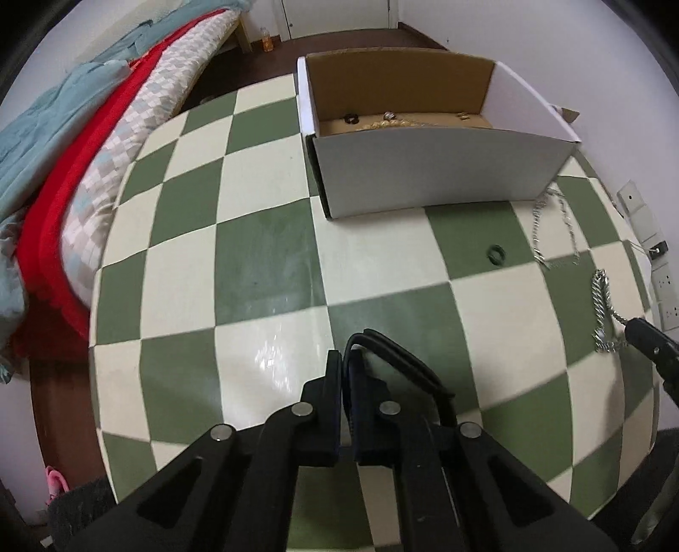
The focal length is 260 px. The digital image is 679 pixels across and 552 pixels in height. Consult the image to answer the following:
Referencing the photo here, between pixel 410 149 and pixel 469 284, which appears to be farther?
pixel 469 284

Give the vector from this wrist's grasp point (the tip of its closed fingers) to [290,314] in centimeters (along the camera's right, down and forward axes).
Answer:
(-3.1, -2.0, 2.4)

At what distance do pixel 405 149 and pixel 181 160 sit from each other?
9.37 inches

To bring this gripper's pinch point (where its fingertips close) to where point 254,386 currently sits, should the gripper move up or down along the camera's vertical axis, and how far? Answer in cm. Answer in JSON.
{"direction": "down", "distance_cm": 2.4}

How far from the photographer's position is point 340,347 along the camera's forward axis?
146 millimetres

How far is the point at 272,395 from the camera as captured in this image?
140 mm

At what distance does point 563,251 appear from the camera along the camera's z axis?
151 millimetres

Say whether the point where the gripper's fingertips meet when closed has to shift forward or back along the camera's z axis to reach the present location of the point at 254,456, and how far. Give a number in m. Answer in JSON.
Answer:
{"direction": "back", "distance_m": 0.076}

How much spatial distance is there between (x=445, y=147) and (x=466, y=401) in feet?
0.467

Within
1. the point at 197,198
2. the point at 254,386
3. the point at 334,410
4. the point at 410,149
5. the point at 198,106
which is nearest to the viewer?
the point at 334,410

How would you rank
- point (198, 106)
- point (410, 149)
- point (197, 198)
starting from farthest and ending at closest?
point (198, 106), point (197, 198), point (410, 149)

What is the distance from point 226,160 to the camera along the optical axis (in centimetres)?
20.6

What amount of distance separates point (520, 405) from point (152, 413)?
0.829 ft

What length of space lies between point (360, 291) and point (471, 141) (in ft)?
0.359

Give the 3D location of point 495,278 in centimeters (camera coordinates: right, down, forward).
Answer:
(10.1, -0.7, 15.0)

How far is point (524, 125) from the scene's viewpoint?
0.478 ft

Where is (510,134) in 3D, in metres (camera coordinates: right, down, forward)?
(0.094, -0.086, 0.104)

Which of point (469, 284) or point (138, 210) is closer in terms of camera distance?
point (469, 284)

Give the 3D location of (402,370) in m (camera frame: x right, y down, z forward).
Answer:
(0.027, 0.038, 0.113)

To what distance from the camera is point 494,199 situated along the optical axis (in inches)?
6.53

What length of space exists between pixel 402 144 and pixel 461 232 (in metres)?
0.078

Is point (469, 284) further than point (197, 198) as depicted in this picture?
No

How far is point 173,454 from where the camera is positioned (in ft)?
0.419

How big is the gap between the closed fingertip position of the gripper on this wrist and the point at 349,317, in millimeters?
27

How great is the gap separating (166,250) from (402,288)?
187mm

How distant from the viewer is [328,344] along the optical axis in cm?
14.7

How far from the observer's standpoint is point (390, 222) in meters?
0.168
